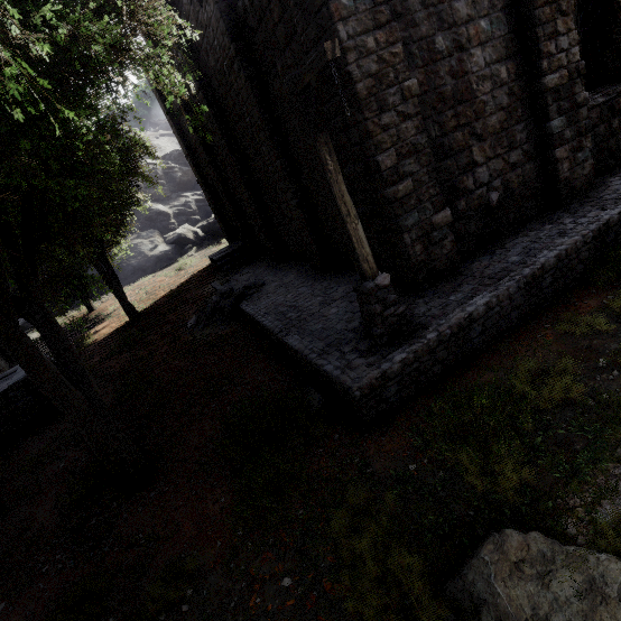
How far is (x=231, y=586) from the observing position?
451 cm

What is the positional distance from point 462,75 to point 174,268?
80.2ft

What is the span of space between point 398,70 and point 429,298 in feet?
14.9

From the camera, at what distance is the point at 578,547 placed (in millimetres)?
3468

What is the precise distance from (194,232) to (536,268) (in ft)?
98.8

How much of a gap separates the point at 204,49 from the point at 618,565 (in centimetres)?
1663

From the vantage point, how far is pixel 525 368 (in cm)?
582

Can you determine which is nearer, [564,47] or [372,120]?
[372,120]

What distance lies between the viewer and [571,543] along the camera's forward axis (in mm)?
3637

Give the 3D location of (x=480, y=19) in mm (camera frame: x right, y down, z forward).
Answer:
(3610, -6214, 7761)

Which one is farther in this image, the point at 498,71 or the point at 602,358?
the point at 498,71

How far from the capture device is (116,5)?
6742 mm

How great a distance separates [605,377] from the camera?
5338 mm

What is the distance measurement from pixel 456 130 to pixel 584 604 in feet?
26.9

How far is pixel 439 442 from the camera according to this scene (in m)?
4.88

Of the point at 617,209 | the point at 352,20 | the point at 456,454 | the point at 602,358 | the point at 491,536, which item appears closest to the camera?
the point at 491,536

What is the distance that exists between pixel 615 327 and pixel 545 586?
4700 mm

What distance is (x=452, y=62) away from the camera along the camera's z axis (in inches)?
303

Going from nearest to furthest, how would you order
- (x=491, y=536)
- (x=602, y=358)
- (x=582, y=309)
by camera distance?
1. (x=491, y=536)
2. (x=602, y=358)
3. (x=582, y=309)

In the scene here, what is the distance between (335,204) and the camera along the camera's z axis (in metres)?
6.21

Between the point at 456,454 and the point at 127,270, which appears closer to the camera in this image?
the point at 456,454

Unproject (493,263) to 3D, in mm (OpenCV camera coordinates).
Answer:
(4059, -1038, 8151)

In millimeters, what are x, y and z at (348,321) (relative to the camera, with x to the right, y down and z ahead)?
(868, 248, 8500)
